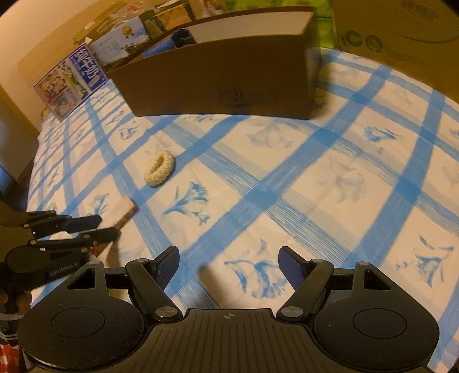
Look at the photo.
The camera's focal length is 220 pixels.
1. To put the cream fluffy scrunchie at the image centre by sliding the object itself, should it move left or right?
right
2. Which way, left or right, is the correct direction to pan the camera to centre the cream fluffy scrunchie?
left
